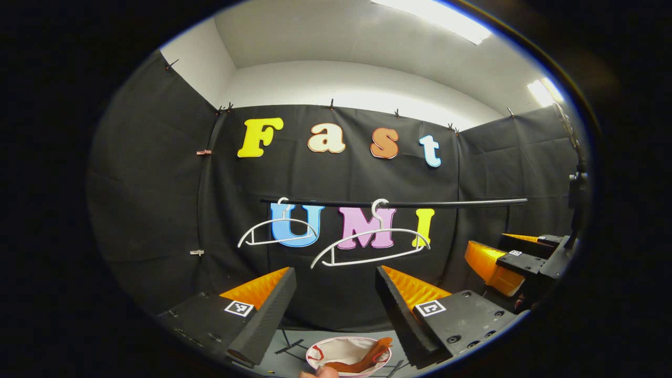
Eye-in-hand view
Q: How much distance separates the camera from the spot at <378, 161> in inches? Number only.
A: 40.5
Q: How much distance separates the camera from the spot at <297, 104> in inches? Number only.
A: 40.1
Q: How much distance separates the camera from the spot at <260, 103> in inches? Number only.
A: 50.0
Q: How much distance separates the camera from the spot at <227, 116> in inches? Number only.
A: 37.1
